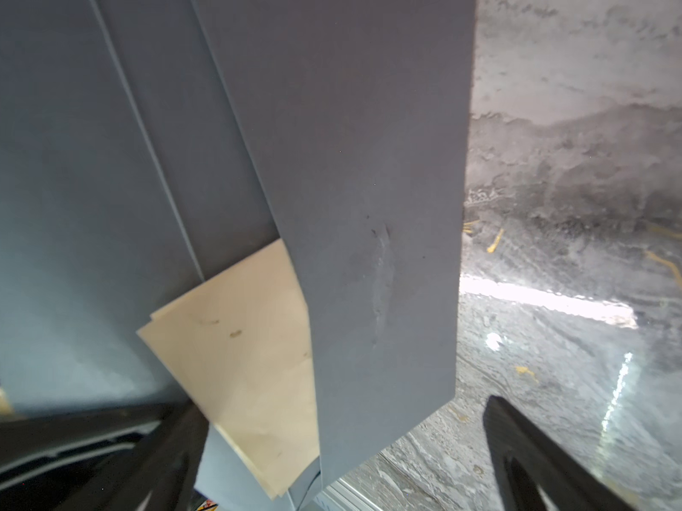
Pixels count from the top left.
Question: Depth reading at point (554,271)?
Answer: approximately 12.1 cm

Question: Which is further into the scene, point (511,393) or point (670,373)?
Answer: point (511,393)

Question: How far is point (85,327) from me, looking through this camera?
Answer: approximately 7.5 cm

Question: Depth reading at point (190,58)?
Answer: approximately 6.2 cm

Question: Can you tell if point (143,109) is more than 9.1 cm away from the camera?
Answer: no

Question: the depth at point (171,126)?
Answer: approximately 6.5 cm

Question: Taking depth into account, what's the distance between point (554,271) and point (511,393)?
Answer: approximately 7.6 cm

